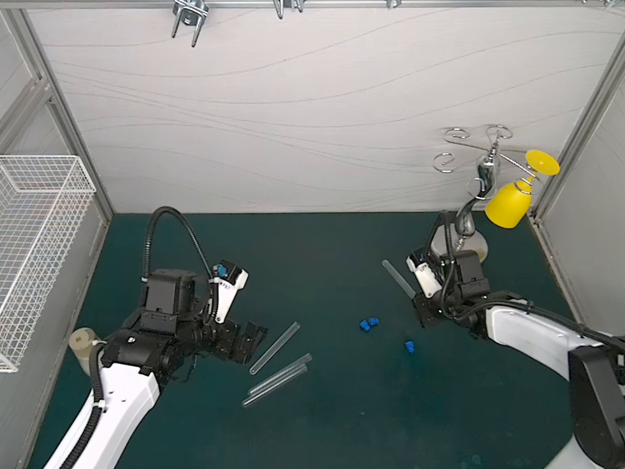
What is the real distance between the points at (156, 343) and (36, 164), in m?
0.45
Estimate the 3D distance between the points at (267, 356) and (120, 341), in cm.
43.8
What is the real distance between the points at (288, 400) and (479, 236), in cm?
64.1
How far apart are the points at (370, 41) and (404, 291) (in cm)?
51.7
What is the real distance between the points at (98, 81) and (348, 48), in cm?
53.6
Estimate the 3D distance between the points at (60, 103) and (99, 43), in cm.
16.8
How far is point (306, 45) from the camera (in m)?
0.91
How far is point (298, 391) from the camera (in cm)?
91.4
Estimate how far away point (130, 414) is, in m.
0.50
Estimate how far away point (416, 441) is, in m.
0.86
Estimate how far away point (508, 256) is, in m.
1.12
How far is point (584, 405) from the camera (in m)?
0.50
